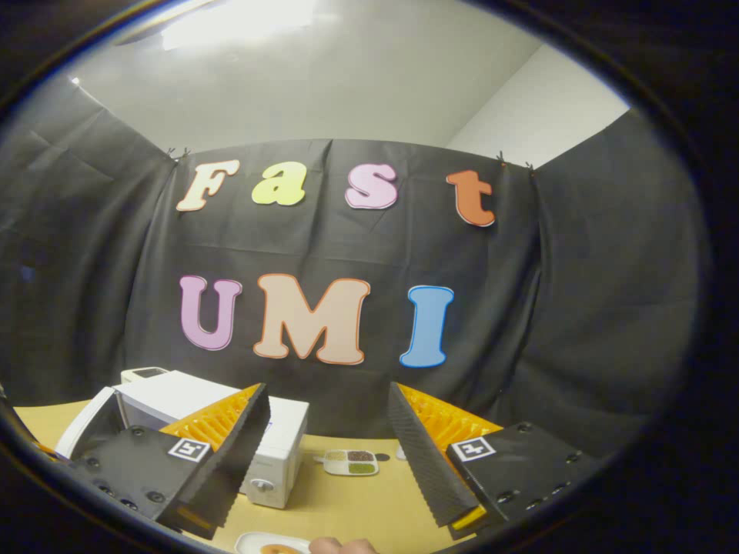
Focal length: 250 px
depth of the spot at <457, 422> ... 3.8in
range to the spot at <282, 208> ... 31.3in
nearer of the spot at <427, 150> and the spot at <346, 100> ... The spot at <427, 150>
